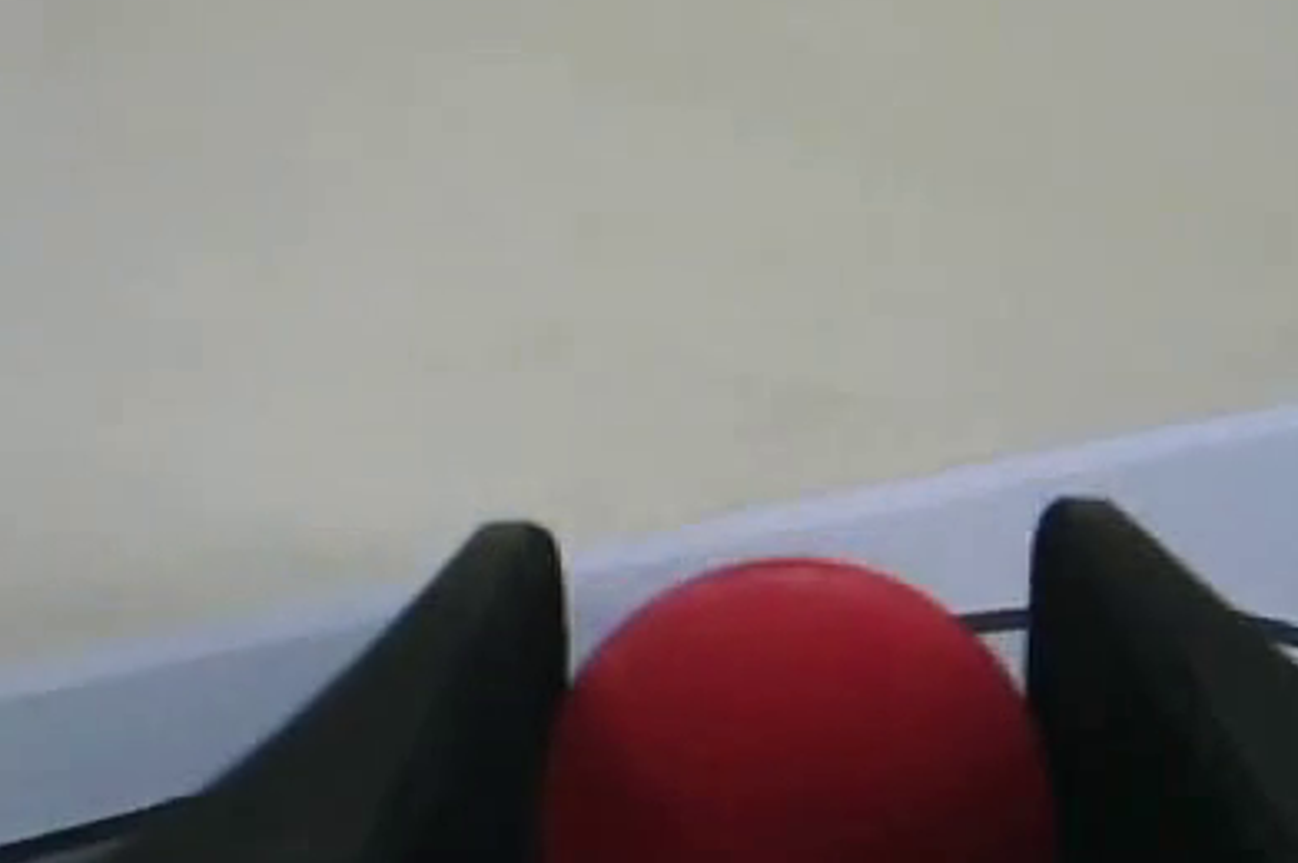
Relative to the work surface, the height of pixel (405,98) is zero centimetres.
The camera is nineteen centimetres above the work surface.
